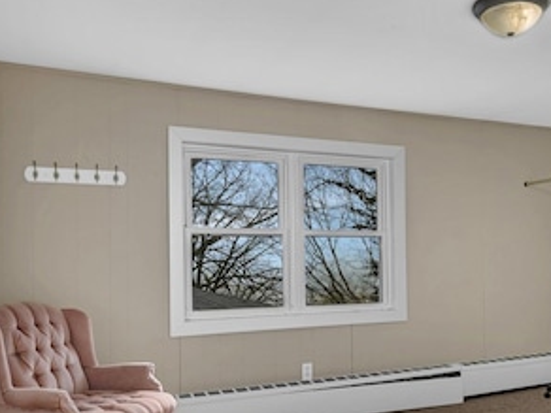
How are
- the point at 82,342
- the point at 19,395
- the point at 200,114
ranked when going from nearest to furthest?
the point at 19,395 < the point at 82,342 < the point at 200,114

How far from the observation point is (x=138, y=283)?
3934mm

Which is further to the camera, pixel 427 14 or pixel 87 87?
pixel 87 87

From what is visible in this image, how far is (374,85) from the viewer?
407 centimetres

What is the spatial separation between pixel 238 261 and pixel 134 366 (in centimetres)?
116

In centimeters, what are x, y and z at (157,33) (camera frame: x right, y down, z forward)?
(-59, -89, 327)

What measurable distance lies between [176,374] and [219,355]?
31cm

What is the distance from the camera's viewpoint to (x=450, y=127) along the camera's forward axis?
492cm

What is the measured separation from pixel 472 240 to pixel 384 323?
1.12m

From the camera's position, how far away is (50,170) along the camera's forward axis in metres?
3.82

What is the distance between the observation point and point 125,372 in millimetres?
3385

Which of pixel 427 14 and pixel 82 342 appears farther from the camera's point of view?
pixel 82 342

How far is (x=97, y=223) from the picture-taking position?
388cm

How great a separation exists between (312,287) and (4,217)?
2.09 m

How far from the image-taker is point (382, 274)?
15.3 ft

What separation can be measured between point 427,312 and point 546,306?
133 cm

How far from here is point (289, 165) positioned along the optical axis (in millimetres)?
4431

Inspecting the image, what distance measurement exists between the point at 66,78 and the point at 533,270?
4.05 m

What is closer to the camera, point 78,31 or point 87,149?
point 78,31

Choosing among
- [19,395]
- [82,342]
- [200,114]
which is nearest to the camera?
[19,395]

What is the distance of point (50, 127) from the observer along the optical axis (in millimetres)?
3869

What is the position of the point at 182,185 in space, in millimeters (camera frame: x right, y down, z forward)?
(-609, -124, 4105)

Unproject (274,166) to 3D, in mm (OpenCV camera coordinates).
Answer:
(14, -281, 4429)
